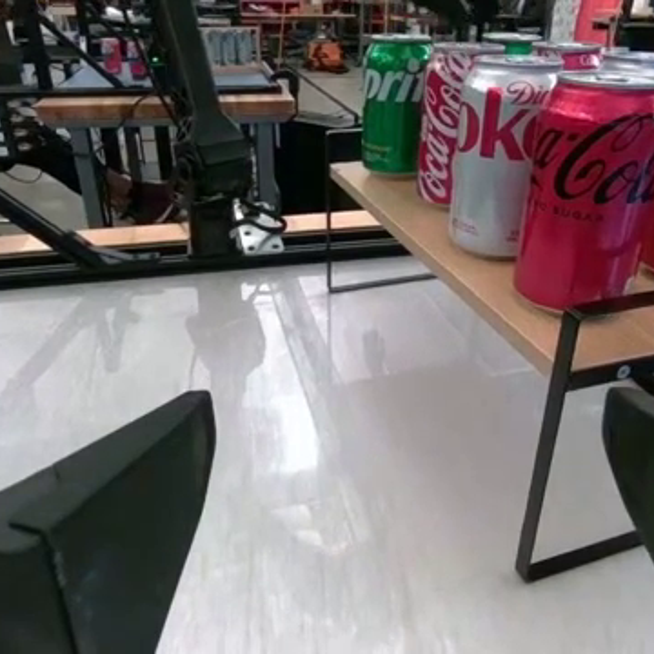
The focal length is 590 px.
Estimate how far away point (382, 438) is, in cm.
46.9
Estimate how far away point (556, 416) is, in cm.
29.7
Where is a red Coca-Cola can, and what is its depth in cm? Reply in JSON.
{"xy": [602, 124], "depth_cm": 27.2}
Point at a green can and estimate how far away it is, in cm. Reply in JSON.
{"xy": [396, 55], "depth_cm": 50.9}
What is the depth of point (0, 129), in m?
1.99
